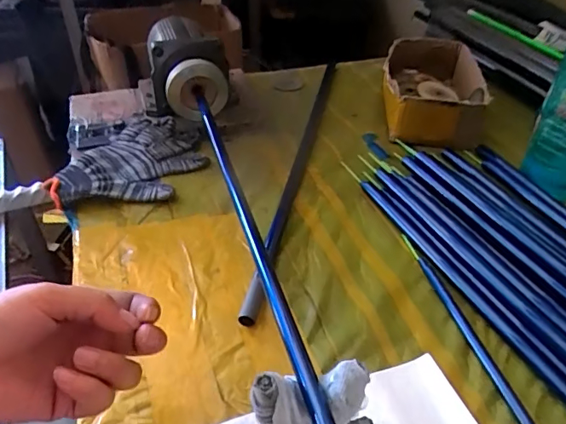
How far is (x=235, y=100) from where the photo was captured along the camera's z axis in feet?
2.342

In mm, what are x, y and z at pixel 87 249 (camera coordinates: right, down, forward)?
(-191, 36, 476)

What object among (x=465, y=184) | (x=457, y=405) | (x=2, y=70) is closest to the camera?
(x=457, y=405)

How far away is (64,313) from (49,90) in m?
1.200

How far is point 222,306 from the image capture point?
437mm

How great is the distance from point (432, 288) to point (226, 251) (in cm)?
20.2

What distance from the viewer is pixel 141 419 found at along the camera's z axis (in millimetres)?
357

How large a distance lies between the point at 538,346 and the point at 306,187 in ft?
0.917

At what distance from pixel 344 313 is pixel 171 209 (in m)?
0.220

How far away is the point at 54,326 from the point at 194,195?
0.276 meters

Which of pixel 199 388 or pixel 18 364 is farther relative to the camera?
pixel 199 388

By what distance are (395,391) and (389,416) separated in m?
0.023

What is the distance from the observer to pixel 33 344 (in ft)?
0.895

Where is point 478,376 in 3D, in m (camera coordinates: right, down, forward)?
(0.155, 0.131, 0.386)

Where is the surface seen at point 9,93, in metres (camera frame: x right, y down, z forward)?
(-0.783, -0.341, 1.396)

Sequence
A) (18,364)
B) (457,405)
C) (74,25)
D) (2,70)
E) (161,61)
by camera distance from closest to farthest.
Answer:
(18,364) → (457,405) → (161,61) → (74,25) → (2,70)

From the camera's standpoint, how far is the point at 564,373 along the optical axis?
38.8 centimetres

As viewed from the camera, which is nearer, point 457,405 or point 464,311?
point 457,405

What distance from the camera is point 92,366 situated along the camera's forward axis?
11.12 inches

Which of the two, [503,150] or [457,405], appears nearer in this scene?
[457,405]

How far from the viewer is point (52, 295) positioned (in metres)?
0.273

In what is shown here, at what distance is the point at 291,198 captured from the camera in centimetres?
56.3

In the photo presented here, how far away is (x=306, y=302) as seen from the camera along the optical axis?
0.436m
